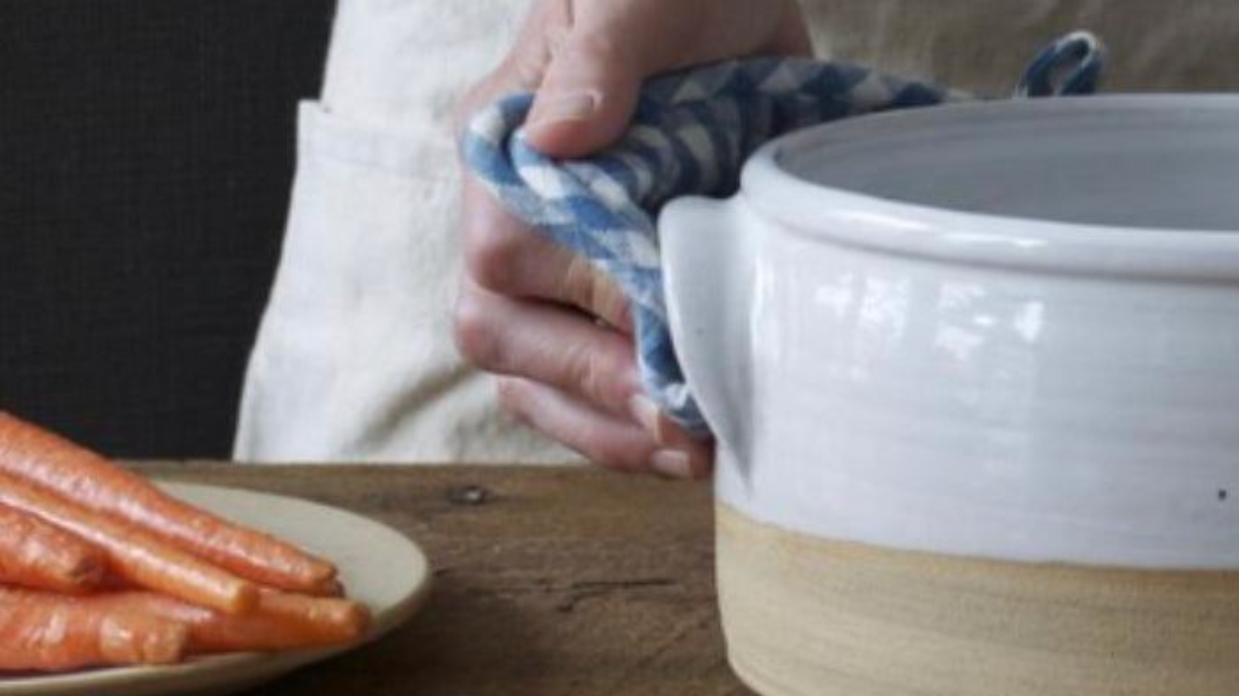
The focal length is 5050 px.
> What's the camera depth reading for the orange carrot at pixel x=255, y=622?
Approx. 1.23 m.
